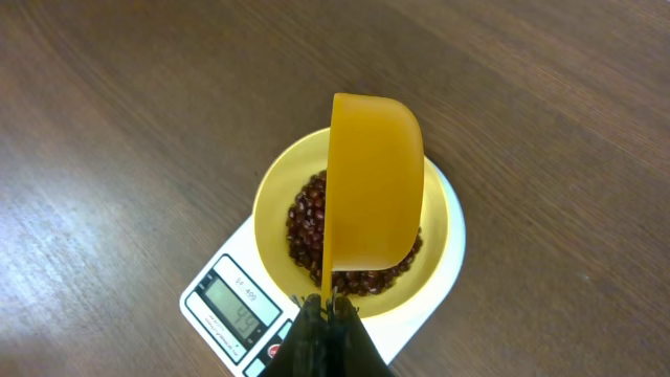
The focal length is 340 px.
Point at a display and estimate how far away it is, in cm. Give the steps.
Position in the image: (241, 318)
Edges: (209, 286), (251, 332)
Span in the image = √((251 − 209)² + (332 − 286)²) = 62 px
Physical span ≈ 5.0 cm
Depth = focal length × physical span ÷ span in the image = 340 × 5.0 ÷ 62 = 27.4 cm
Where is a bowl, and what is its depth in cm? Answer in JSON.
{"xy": [300, 161], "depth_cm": 23.6}
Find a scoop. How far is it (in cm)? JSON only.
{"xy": [375, 148], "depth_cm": 10.8}
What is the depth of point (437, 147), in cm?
29.7
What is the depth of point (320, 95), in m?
0.328
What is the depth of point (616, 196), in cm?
26.6
